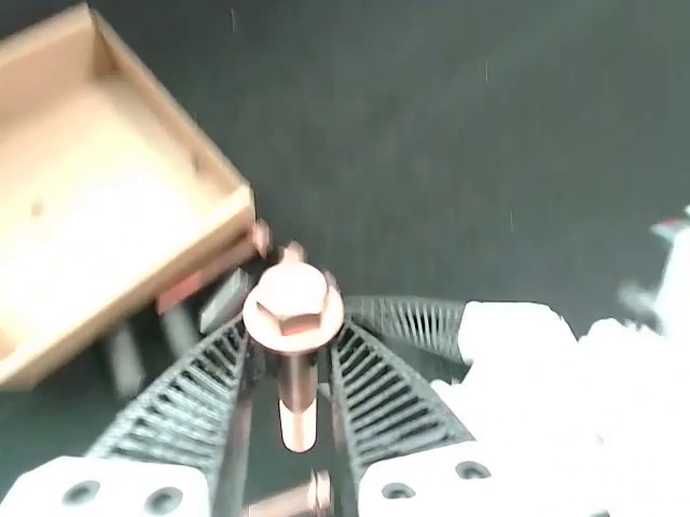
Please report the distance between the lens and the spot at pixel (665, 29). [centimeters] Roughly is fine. 39 cm.
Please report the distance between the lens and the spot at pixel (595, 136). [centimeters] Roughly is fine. 35 cm.
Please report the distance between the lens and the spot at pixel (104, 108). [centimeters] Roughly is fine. 31 cm.
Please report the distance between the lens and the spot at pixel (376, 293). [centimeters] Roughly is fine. 30 cm.
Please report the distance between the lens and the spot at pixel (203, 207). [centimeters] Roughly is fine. 30 cm.
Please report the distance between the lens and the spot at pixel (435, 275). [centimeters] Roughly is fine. 30 cm.
